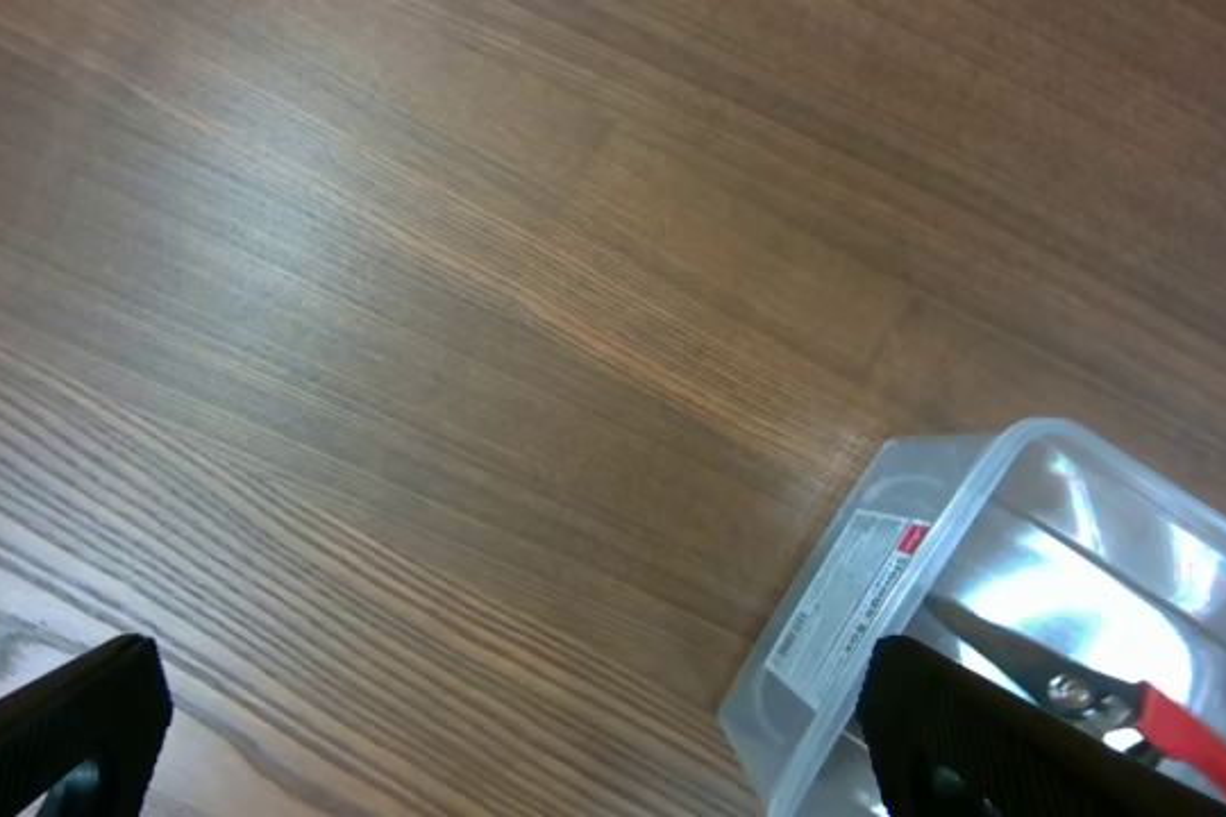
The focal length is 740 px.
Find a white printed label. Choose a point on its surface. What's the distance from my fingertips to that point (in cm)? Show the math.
Where the fingertips would meet: pixel (513, 671), depth ≈ 9.5 cm
White printed label: pixel (866, 566), depth ≈ 28.5 cm
Forward = object depth - fingertip depth = 28.5 - 9.5 = 19.0 cm
Right of the fingertips ≈ 13.5 cm
Down from the fingertips ≈ 2.7 cm
Straight-line distance = √(forward² + right² + down²) = √(19.0² + 13.5² + 2.7²) = 23.5 cm
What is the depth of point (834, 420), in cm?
34.9
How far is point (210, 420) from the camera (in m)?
0.337
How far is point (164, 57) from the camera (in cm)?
33.5
